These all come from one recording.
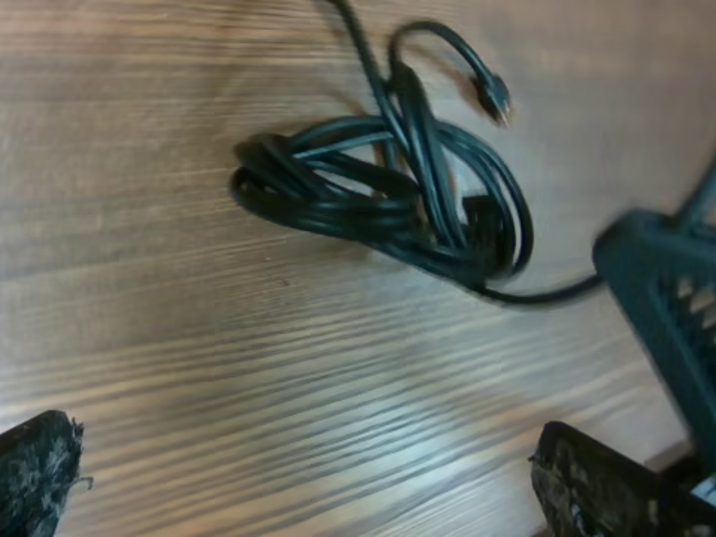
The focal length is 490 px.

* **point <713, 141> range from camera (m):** 0.430
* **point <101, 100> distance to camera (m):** 0.184
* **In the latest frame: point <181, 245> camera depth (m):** 0.209
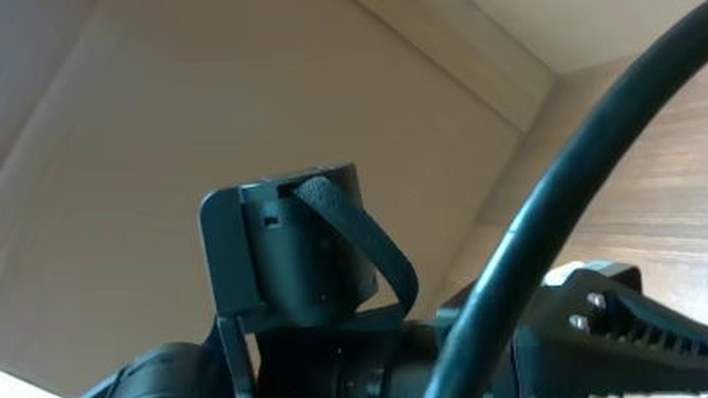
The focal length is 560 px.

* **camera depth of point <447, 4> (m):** 0.841
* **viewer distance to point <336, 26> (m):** 0.814
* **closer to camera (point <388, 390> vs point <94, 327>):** point <388, 390>
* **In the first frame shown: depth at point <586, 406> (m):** 0.396
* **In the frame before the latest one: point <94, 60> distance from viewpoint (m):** 0.181
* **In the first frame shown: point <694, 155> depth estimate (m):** 0.418
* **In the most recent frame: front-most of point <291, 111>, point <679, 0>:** point <679, 0>
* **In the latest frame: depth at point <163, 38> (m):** 0.770
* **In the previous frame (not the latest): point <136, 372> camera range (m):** 0.207
